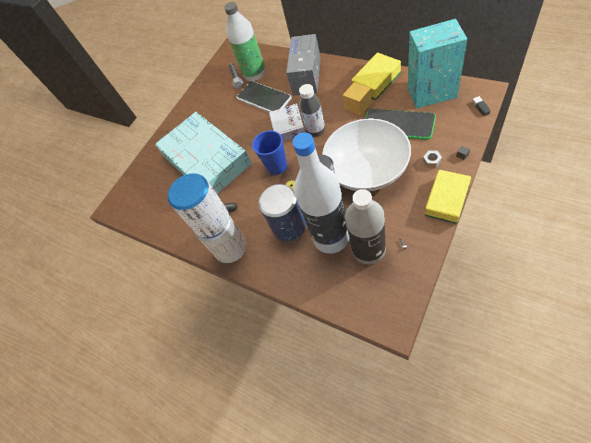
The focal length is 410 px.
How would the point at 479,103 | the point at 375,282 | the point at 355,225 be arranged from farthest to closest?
the point at 479,103
the point at 375,282
the point at 355,225

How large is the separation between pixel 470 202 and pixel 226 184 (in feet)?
3.459

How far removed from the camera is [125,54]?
2.578m

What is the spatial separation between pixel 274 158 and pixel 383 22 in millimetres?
760

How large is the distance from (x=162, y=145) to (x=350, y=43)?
83.6 centimetres

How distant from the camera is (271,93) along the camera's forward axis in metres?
1.072

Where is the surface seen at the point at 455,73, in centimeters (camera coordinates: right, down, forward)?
(34.5, -31.9, 88.4)

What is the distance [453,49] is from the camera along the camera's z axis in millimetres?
830

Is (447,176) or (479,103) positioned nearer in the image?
(447,176)

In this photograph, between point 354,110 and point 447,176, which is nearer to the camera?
point 447,176

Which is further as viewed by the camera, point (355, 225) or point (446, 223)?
point (446, 223)

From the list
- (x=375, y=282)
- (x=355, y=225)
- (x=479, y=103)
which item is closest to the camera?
(x=355, y=225)

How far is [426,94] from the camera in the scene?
0.925m

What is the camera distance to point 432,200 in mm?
799

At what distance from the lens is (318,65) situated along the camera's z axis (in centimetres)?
107.1

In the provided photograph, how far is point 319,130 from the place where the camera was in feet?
3.167

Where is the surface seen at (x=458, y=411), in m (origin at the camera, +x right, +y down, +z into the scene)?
(0.501, 0.584, 1.264)

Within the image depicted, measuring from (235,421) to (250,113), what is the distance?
1011mm

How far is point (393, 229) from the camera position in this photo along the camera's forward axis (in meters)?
0.820

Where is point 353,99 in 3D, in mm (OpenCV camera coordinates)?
(134, -283, 951)

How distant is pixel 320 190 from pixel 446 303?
38.47 inches

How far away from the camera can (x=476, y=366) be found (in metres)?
1.313

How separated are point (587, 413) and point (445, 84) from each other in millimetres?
1044
